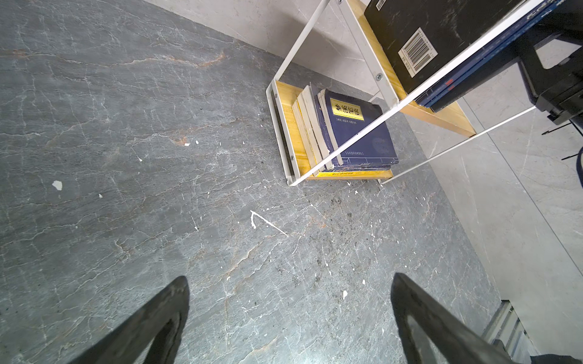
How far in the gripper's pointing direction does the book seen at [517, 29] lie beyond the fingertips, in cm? roughly 15 cm
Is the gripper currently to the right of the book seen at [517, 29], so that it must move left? nope
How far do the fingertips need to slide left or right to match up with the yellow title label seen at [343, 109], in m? 0.09 m to the right
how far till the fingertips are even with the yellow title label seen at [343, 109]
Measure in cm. roughly 31 cm
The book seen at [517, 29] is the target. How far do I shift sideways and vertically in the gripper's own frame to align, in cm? 20 cm to the right, 11 cm up
